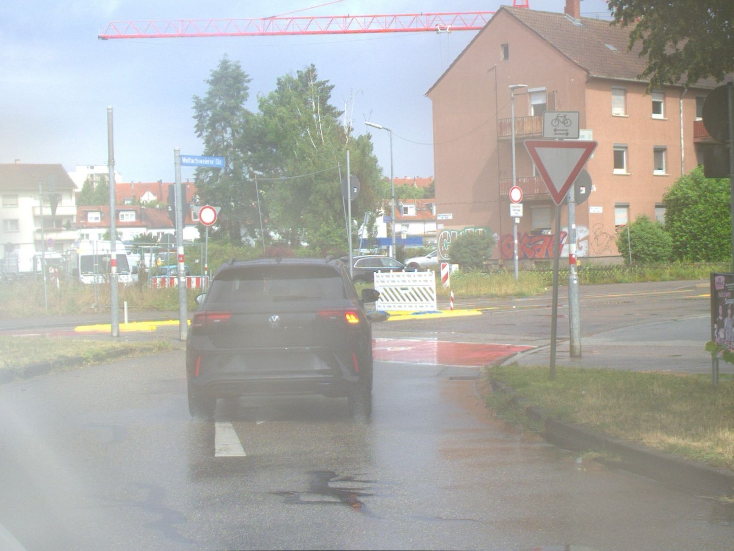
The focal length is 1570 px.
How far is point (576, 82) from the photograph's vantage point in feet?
242

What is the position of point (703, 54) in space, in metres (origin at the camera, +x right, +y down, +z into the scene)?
(3.28, -2.14, 15.39)

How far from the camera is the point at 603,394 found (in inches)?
618

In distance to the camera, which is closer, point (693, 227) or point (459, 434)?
point (459, 434)

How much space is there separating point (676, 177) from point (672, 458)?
6813 cm

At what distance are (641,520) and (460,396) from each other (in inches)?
203

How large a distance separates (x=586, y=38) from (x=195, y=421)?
213 feet

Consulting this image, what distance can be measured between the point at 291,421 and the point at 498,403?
110 inches

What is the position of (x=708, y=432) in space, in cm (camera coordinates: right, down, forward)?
(270, 123, 1246)

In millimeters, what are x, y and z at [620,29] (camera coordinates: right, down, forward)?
(2821, -2717, 17518)

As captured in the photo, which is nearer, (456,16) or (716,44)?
(716,44)

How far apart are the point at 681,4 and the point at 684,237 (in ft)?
181

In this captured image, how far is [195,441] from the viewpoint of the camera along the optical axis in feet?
46.3

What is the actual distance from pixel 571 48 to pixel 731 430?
207 ft

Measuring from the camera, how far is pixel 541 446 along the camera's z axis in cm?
1320

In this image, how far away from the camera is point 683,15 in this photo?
16639 millimetres

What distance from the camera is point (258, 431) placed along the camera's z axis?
1422 cm

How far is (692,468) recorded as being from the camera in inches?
419

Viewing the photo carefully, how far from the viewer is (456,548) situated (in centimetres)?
839

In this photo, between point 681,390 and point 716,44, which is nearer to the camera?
point 716,44

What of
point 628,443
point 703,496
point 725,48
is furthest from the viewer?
point 725,48

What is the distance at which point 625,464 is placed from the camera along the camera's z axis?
1161cm

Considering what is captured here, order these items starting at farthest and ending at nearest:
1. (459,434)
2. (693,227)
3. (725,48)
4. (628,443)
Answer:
1. (693,227)
2. (725,48)
3. (459,434)
4. (628,443)
